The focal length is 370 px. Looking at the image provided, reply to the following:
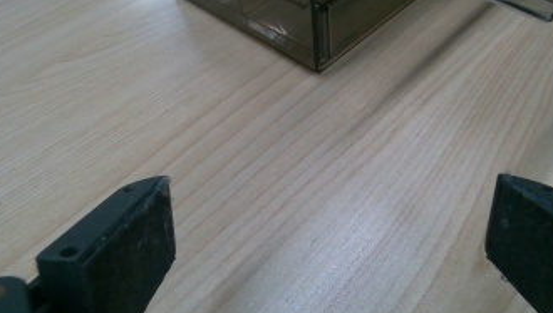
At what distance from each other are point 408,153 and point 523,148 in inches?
1.83

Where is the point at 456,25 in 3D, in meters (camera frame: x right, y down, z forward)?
(0.097, -0.071, 0.195)

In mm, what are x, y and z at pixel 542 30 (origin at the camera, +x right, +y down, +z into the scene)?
(138, -65, 184)

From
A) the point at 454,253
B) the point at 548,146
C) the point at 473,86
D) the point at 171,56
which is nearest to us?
the point at 454,253

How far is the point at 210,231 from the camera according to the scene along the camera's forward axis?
14.0 cm

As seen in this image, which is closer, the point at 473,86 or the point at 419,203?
the point at 419,203

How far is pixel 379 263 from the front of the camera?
0.125m

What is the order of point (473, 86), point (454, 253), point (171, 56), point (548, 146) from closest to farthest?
point (454, 253) < point (548, 146) < point (473, 86) < point (171, 56)

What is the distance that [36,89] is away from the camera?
20.7cm

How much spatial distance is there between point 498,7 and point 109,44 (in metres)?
0.225

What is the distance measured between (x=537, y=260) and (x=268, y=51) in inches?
6.34

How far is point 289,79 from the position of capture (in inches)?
7.30

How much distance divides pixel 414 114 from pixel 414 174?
33 mm

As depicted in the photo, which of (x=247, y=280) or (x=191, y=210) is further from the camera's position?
(x=191, y=210)

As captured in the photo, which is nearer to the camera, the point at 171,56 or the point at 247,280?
the point at 247,280

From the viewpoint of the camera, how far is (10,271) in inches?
5.56

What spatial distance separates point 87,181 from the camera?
0.163 m

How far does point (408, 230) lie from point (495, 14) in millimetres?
143

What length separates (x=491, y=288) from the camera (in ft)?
0.377

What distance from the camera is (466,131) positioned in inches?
6.02

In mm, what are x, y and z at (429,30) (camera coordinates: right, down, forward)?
(83, -68, 195)

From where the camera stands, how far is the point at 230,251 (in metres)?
0.135

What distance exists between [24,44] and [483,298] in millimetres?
281
